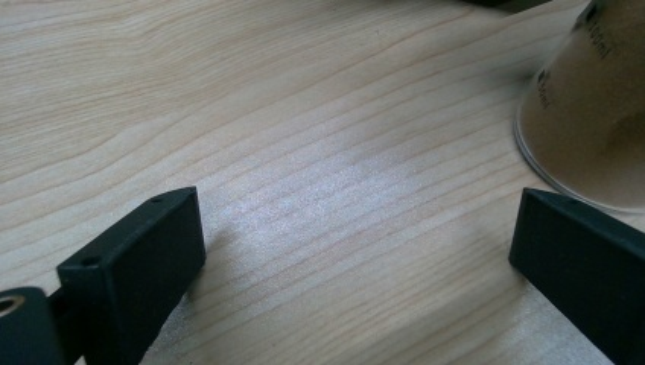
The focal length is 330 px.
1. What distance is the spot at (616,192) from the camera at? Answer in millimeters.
85 millimeters.
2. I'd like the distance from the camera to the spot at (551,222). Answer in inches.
2.5 inches.
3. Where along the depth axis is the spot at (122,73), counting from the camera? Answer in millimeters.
115 millimeters.
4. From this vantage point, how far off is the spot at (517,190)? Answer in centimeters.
9.5 centimeters.
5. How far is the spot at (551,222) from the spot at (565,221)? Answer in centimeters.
0.3 centimeters.
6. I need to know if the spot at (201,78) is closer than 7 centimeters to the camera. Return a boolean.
False
